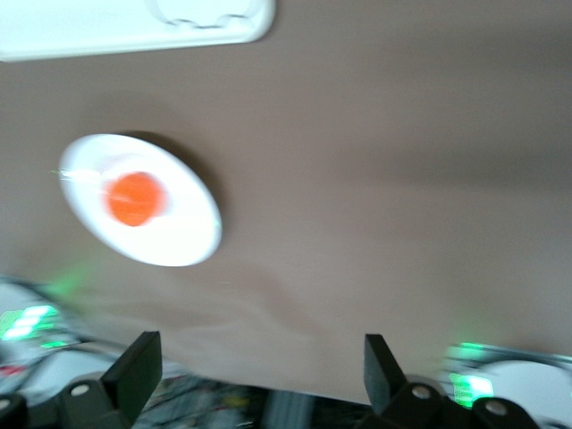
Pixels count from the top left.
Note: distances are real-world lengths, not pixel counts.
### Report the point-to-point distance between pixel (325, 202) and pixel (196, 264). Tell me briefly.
Approximately 26.8 cm.

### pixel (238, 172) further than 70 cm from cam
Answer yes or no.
No.

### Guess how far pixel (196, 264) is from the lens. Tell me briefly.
58.9 cm.

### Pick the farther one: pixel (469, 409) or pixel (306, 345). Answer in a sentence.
Pixel (306, 345) sits farther back.

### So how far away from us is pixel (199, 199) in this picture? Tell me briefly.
Maybe 47.5 cm.

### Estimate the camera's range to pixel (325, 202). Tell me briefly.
Roughly 45.0 cm from the viewpoint.

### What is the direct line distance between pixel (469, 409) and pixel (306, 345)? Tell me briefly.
Close to 59.0 cm.

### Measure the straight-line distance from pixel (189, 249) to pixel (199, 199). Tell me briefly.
Roughly 9.8 cm.

